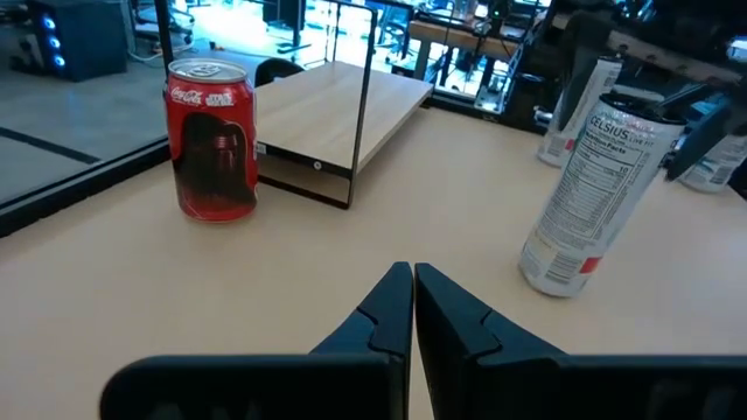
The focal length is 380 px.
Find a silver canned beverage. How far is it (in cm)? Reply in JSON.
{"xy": [706, 176], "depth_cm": 56.5}
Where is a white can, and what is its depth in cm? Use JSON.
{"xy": [626, 139], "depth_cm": 24.3}
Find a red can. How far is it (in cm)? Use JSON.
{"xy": [208, 95], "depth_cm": 25.7}
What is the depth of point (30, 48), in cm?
230.0
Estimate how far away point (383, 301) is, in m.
0.08
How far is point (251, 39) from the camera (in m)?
3.50
